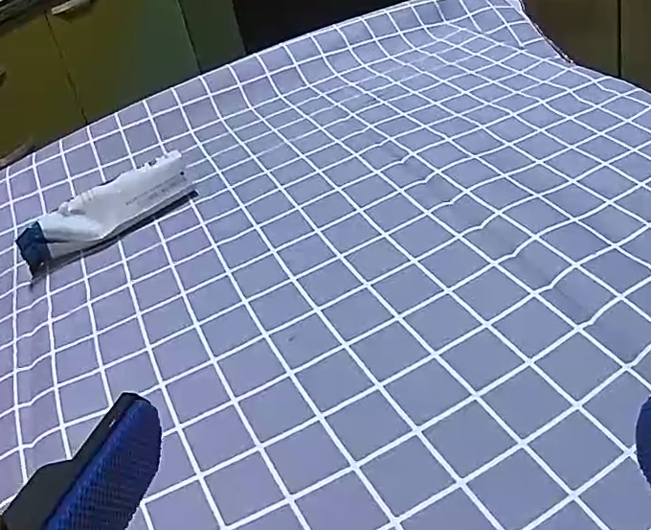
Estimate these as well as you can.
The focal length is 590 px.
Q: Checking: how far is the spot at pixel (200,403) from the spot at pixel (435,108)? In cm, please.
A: approx. 26.2 centimeters
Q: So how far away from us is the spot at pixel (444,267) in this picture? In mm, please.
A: approx. 274 millimeters
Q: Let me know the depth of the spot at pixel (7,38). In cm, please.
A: approx. 129.0 centimeters
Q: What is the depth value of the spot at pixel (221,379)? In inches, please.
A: approx. 10.0 inches
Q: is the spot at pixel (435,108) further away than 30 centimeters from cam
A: yes
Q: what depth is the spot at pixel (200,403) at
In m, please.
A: approx. 0.245 meters
